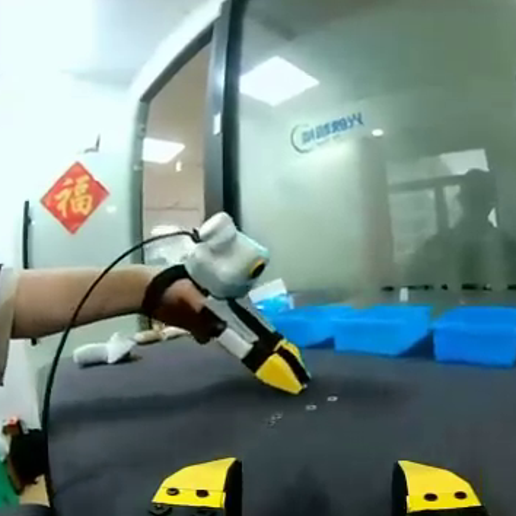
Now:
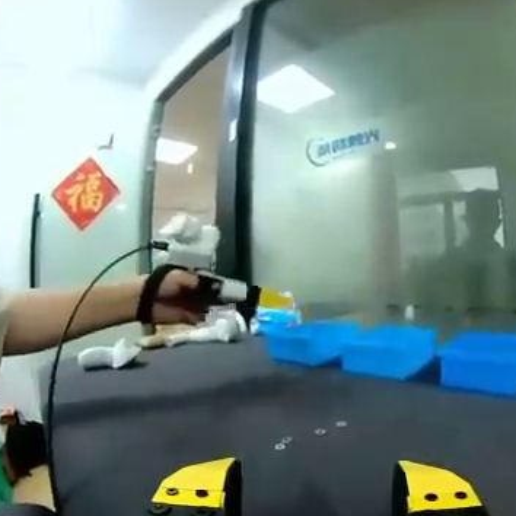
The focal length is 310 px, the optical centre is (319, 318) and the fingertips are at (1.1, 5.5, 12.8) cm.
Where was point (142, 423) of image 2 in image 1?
[139, 419]
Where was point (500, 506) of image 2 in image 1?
[499, 488]
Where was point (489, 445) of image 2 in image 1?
[484, 416]
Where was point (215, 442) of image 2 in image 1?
[212, 435]
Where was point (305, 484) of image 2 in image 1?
[302, 473]
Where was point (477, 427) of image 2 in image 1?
[472, 400]
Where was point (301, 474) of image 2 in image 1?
[297, 462]
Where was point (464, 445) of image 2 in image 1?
[460, 422]
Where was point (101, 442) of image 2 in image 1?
[98, 440]
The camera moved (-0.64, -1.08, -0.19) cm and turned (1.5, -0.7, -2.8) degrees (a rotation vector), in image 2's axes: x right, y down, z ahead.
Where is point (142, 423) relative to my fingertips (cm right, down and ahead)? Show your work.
Same point in image 1: (139, 419)
Lens distortion: too large to triangulate
Estimated depth ~ 28.3 cm
Right of the camera ~ -19.4 cm
Down from the camera ~ 11.5 cm
From the fingertips = (right, down, depth) - fingertips = (-19.4, 11.5, 28.3) - (1.1, 5.5, 12.8) = (-20.5, 6.0, 15.5) cm
Between the fingers? no
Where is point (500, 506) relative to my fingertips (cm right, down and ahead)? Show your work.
Same point in image 1: (499, 488)
Lens distortion: too large to triangulate
Estimated depth ~ 14.7 cm
Right of the camera ~ 11.7 cm
Down from the camera ~ 12.2 cm
From the fingertips = (right, down, depth) - fingertips = (11.7, 12.2, 14.7) - (1.1, 5.5, 12.8) = (10.6, 6.7, 1.9) cm
Between the fingers? no
